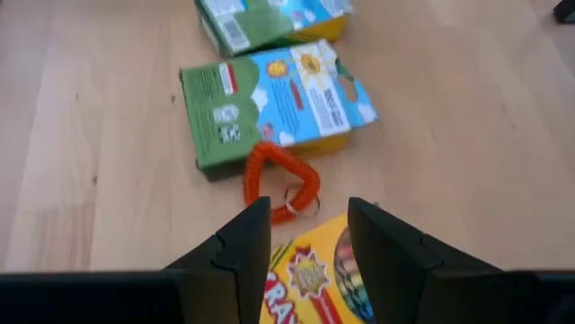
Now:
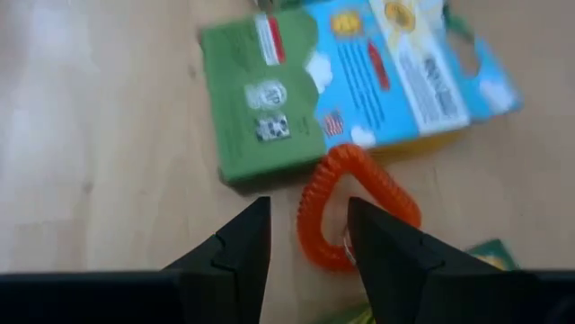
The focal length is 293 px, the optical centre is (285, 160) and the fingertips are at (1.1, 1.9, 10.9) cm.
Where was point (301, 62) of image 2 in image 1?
[248, 92]
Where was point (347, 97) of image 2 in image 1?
[276, 114]
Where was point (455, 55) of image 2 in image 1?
[342, 88]
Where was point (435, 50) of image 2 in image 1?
[331, 85]
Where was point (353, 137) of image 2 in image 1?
[280, 139]
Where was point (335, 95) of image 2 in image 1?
[269, 113]
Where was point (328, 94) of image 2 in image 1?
[264, 112]
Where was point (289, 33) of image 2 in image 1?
[240, 74]
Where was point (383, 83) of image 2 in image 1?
[299, 105]
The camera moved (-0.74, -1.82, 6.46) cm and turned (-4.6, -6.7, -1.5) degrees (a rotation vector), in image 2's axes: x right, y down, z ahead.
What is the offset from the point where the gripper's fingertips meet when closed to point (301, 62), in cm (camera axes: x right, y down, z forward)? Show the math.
In image 1: (248, 92)
Lens distortion: small
With the camera's turn undone = (248, 92) rotated by (4.6, 6.7, 1.5) degrees = (284, 67)
Shift in x = 284 - 301 = -17 px
Pixels from centre = 284 - 285 = -1 px
Depth = (focal length * move right - pixels from centre * move ahead) / shift = (293 * (-0.74) - (-1) * 6.46) / (-17) = (-216.82 - (-6.46)) / (-17) = -210.36 / (-17) = 12.4 cm
Right of the camera = (x - centre x) * depth / focal length = (301 - 285) * 12.4 / 293 = 0.7 cm
Down from the camera = (y - centre y) * depth / focal length = (62 - 160) * 12.4 / 293 = -4.1 cm
From the fingertips = (right, down, depth) - fingertips = (0.7, -4.1, 12.4) - (1.1, 1.9, 10.9) = (-0.4, -6.0, 1.5) cm
Would the fingertips close on that exact spot? no
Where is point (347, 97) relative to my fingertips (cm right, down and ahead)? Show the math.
In image 1: (276, 114)
Lens distortion: small
With the camera's turn undone = (276, 114) rotated by (4.6, 6.7, 1.5) degrees = (312, 90)
Shift in x = 312 - 347 = -35 px
Pixels from centre = 312 - 285 = 27 px
Depth = (focal length * move right - pixels from centre * move ahead) / shift = (293 * (-0.74) - 27 * 6.46) / (-35) = (-216.82 - 174.42) / (-35) = -391.24 / (-35) = 11.2 cm
Right of the camera = (x - centre x) * depth / focal length = (347 - 285) * 11.2 / 293 = 2.4 cm
Down from the camera = (y - centre y) * depth / focal length = (97 - 160) * 11.2 / 293 = -2.4 cm
From the fingertips = (right, down, depth) - fingertips = (2.4, -2.4, 11.2) - (1.1, 1.9, 10.9) = (1.3, -4.3, 0.3) cm
Would the fingertips close on that exact spot? no
